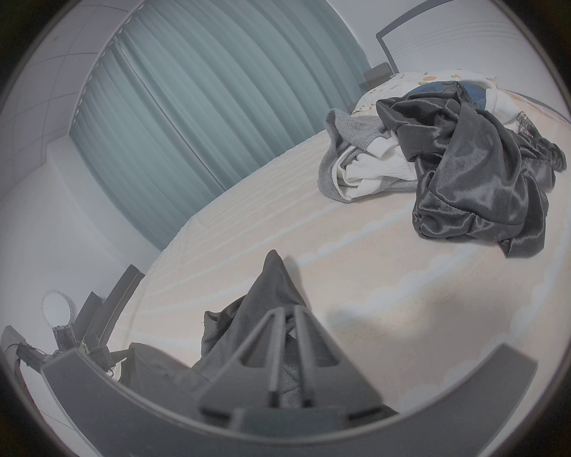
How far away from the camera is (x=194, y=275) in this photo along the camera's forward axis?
1.061ft

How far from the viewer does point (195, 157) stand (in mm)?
1248

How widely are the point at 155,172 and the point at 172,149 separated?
14.57 inches

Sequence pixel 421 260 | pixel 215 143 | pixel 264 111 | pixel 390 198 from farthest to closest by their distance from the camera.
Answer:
pixel 215 143 → pixel 264 111 → pixel 390 198 → pixel 421 260

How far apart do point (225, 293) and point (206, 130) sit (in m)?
1.443

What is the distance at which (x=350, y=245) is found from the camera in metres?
0.157

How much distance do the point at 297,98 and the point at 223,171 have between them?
2.983 ft

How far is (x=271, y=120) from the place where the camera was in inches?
43.02

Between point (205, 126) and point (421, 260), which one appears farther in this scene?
point (205, 126)

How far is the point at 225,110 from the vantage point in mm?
1023

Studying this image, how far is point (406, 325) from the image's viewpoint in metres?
0.077

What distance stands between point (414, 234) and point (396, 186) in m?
0.068

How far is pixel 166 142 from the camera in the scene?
1.137 metres

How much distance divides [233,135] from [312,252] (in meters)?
1.364

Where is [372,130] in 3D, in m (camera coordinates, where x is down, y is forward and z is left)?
(-0.126, 0.159, -0.111)

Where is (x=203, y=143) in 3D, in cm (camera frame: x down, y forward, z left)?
(-76.7, 118.1, 73.8)

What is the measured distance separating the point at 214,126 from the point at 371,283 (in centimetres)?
150.9

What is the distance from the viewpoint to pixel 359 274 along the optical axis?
12.8 cm

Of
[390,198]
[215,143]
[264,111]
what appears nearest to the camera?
[390,198]

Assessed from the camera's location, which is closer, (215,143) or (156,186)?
(215,143)

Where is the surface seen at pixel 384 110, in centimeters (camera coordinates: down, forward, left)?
(-13.9, 13.2, -11.7)

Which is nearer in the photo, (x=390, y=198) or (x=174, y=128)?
(x=390, y=198)

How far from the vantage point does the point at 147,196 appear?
4.799ft
